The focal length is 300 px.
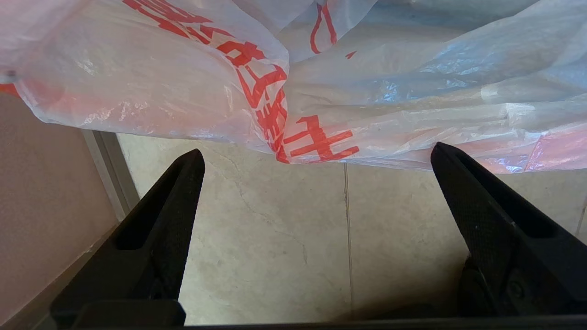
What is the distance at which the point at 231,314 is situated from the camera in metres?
0.464

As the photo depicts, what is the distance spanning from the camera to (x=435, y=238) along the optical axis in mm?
399

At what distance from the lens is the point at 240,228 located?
1.338 ft

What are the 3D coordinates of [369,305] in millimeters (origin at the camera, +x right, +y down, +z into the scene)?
(112, 203, 443)

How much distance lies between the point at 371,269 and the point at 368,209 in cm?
9.7

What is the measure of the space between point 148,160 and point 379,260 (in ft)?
1.120

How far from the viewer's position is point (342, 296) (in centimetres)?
44.0

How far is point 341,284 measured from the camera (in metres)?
0.432

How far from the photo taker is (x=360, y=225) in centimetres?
39.5

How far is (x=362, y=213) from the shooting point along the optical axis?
390 mm

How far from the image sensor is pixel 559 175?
39.5 centimetres

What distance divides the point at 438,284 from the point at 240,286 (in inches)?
11.23

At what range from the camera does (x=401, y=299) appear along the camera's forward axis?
436mm

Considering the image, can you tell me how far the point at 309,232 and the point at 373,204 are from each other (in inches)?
3.62

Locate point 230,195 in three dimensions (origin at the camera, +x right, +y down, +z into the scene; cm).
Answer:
(-8.3, 3.5, 39.2)

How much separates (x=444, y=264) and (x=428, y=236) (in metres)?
0.053

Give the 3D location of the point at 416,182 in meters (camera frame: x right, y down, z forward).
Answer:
(0.153, 0.017, 0.372)

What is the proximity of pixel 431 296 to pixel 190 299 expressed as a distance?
361 mm
